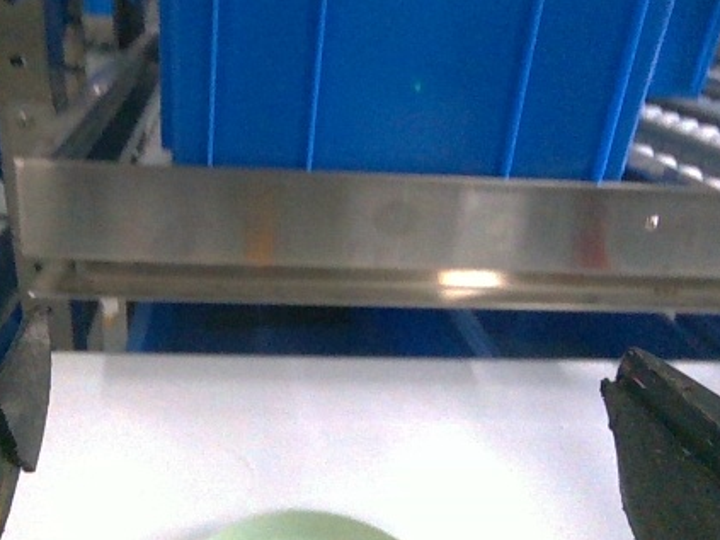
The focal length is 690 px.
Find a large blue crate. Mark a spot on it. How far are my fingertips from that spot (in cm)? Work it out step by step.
Where the fingertips would meet: pixel (321, 384), depth ≈ 10.0 cm
Large blue crate: pixel (385, 45), depth ≈ 43.2 cm
Ahead = object depth − fingertip depth = 43.2 − 10.0 = 33.2 cm
Right of the fingertips ≈ 6.9 cm
Down from the fingertips ≈ -13.9 cm
Straight-line distance = √(ahead² + right² + down²) = √(33.2² + 6.9² + (-13.9)²) = 36.6 cm
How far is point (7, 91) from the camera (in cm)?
52.8
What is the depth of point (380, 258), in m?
0.482
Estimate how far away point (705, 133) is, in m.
0.799
